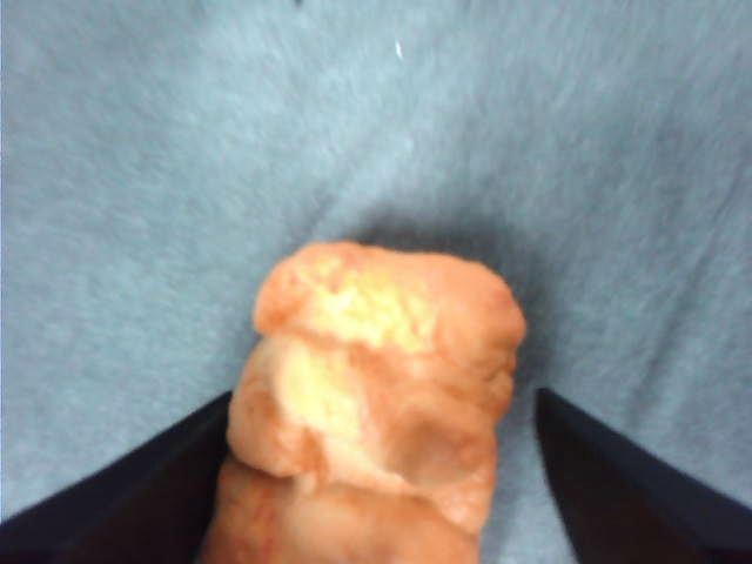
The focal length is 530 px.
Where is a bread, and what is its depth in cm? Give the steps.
Pixel: (371, 396)
Edges: (235, 392), (494, 439)
Apparent size = sqrt((494 - 235)**2 + (439 - 392)**2) = 263 px
Real size ~ 5.1 cm
Depth = focal length * real size / apparent size = 530 * 5.1 / 263 = 10.3 cm
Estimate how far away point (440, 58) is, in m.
0.143
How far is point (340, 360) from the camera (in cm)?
9.8
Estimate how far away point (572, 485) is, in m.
0.102
